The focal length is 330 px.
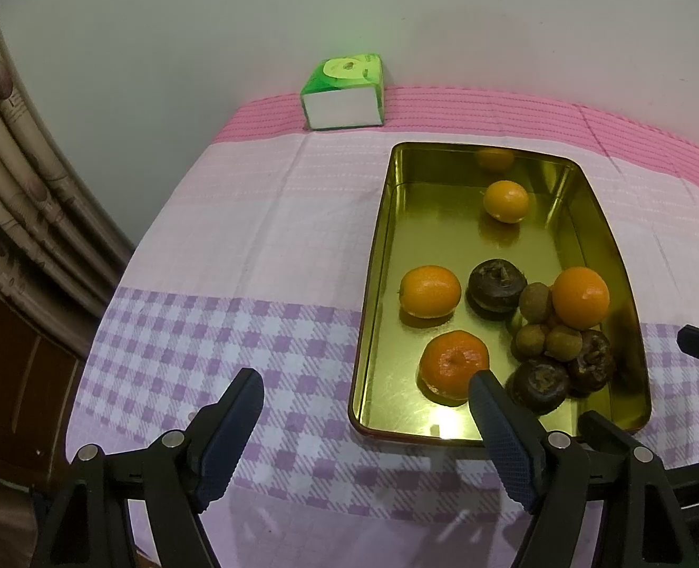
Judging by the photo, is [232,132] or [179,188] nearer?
[179,188]

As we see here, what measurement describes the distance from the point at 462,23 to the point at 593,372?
459 millimetres

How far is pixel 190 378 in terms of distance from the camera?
222 millimetres

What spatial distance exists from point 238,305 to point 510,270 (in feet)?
0.678

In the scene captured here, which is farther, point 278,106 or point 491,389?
point 278,106

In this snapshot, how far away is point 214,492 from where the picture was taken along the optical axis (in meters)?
0.067

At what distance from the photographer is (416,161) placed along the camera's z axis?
0.275 metres

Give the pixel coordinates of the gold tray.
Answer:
(378,266)

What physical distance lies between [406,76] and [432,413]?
1.523 ft

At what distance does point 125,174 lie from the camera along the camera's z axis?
0.675 metres

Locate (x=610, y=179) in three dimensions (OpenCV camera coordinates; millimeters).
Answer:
(305, -125, 275)

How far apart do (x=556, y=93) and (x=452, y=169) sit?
12.42 inches

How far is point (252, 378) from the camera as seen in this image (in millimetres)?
102

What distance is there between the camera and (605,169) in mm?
286

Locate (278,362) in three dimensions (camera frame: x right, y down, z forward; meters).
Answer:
(-0.050, 0.054, 0.219)

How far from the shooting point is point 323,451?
182 millimetres

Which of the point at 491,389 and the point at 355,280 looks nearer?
the point at 491,389

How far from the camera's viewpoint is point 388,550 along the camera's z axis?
142 millimetres
